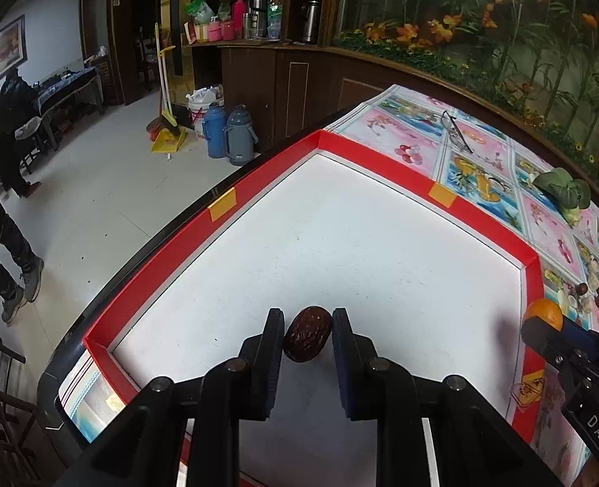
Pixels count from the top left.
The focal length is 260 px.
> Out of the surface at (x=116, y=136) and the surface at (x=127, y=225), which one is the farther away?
surface at (x=116, y=136)
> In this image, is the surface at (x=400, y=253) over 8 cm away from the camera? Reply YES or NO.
YES
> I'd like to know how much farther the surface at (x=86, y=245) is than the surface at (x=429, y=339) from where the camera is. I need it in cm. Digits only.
89.1
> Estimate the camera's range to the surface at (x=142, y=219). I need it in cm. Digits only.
116.1
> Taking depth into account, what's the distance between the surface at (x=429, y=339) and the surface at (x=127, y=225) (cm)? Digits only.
141.2
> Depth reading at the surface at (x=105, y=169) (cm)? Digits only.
143.2
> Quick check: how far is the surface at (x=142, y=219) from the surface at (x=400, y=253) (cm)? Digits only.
134.4
